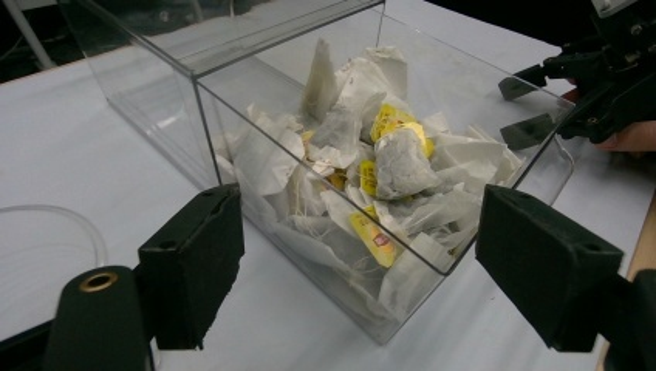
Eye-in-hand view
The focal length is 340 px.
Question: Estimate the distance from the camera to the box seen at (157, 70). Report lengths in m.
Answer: 0.181

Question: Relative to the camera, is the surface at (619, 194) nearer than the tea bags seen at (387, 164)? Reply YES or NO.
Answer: NO

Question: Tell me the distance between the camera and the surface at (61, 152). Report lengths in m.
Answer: 0.263

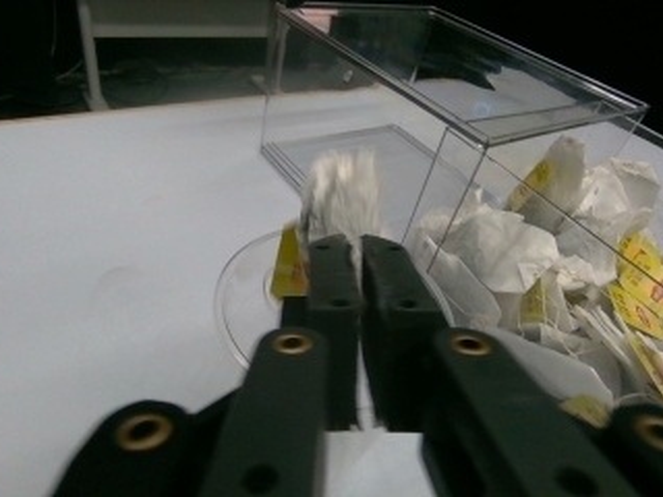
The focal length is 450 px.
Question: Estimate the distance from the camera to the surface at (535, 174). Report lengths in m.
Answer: 0.279

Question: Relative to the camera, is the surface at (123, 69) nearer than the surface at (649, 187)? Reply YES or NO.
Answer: NO

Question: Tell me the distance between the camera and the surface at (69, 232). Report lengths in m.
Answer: 0.250

